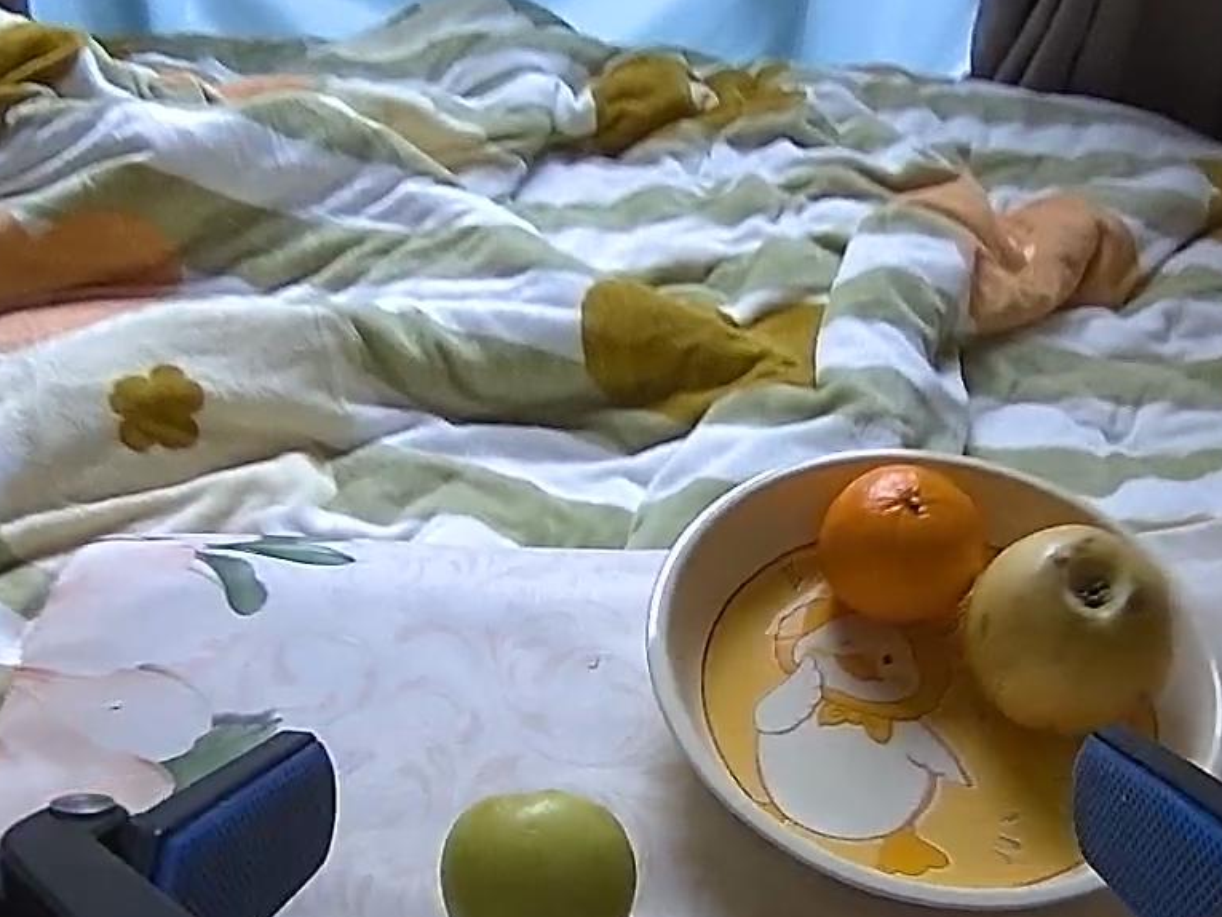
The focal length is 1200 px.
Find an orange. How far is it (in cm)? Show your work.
Location: (904, 543)
Edges: (862, 617), (942, 472)
Size in the image = sqrt((942 - 862)^2 + (617 - 472)^2) = 166 px
Actual size ≈ 5.8 cm
Depth = focal length * actual size / size in the image = 1200 * 5.8 / 166 = 41.9 cm
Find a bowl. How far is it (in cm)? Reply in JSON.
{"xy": [702, 698], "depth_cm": 38.4}
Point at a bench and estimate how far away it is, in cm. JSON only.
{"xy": [416, 665], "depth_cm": 40.0}
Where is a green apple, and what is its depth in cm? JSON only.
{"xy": [540, 881], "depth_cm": 29.5}
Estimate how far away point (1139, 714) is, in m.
0.376
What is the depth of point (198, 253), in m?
0.870
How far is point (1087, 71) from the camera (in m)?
1.428
